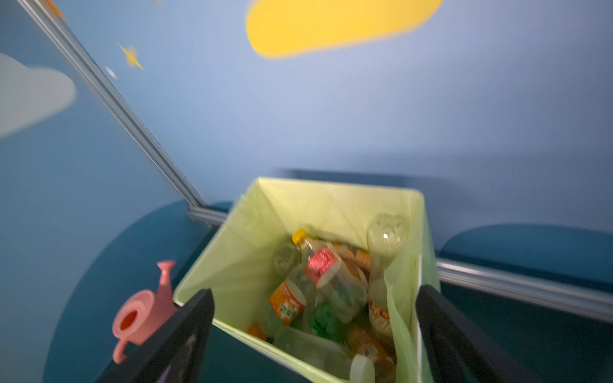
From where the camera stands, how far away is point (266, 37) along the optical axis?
0.31 meters

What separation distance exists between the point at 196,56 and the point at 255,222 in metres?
0.30

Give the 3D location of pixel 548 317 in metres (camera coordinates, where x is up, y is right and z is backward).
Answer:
(-0.244, 0.446, -0.398)

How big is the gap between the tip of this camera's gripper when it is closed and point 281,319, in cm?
33.9

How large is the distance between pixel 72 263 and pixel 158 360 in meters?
0.70

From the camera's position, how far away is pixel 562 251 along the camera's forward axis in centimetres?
35.4

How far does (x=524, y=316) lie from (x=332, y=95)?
1.733 ft

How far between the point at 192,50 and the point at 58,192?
0.45 meters

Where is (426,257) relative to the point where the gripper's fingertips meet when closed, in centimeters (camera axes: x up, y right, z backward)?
(-3.5, 13.7, -15.1)

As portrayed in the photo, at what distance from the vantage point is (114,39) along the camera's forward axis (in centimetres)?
43.0

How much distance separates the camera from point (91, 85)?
20.10 inches

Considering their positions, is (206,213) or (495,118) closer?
(495,118)

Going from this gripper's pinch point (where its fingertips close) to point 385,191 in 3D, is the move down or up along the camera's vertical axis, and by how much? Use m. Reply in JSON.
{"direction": "up", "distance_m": 0.033}

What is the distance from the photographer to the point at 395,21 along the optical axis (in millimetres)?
244

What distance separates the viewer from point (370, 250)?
13.59 inches

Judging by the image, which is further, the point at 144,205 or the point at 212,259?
the point at 144,205

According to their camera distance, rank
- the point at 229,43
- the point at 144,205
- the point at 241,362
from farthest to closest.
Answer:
the point at 144,205
the point at 241,362
the point at 229,43

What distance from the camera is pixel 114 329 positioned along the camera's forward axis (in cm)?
49.0

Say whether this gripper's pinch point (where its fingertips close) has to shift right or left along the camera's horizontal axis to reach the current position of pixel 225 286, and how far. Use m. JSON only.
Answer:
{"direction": "left", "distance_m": 0.127}

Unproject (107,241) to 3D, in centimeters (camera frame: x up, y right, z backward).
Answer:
(-16.0, -53.0, -57.0)

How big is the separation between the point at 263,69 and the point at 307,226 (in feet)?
0.91

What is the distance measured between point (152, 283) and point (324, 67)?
2.492 ft

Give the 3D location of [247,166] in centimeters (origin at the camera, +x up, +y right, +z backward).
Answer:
(2.9, -15.3, -55.3)

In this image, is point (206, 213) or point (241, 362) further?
point (206, 213)

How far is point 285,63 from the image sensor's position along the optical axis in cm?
32.7

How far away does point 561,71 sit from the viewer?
8.62 inches

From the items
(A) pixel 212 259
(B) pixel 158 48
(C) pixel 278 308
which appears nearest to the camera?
(A) pixel 212 259
